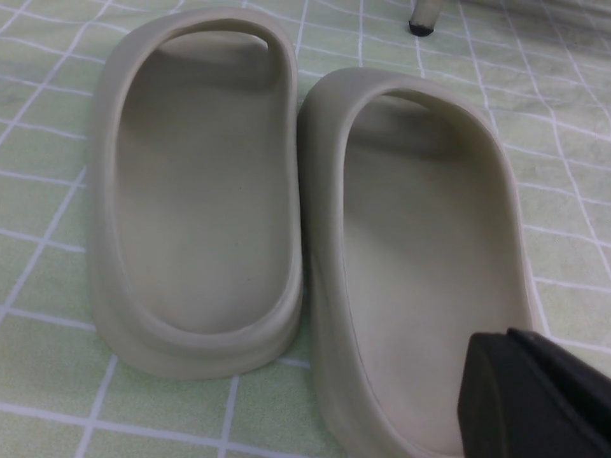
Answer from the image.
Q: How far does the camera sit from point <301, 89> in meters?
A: 0.391 metres or so.
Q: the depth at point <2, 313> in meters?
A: I'd estimate 0.226 metres.
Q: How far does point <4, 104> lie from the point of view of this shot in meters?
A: Roughly 0.315 metres from the viewpoint.
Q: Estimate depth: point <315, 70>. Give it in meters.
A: The camera is 0.415 metres from point <315, 70>.
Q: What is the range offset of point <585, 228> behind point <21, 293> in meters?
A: I'd say 0.113 metres.
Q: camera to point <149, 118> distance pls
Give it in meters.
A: Estimated at 0.304 metres.
